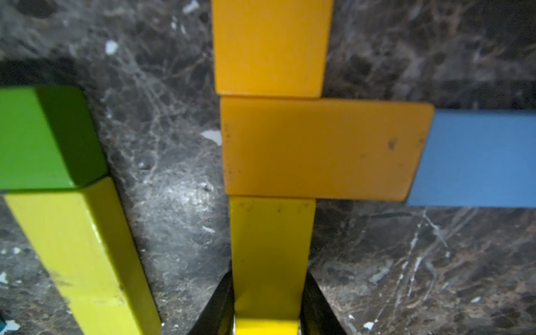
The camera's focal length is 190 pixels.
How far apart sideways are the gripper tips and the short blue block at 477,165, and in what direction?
63 millimetres right.
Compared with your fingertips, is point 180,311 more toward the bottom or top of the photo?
Bottom.
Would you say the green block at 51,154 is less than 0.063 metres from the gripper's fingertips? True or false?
false
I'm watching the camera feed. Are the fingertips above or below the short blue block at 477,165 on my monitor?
Below.
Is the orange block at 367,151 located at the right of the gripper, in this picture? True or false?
true
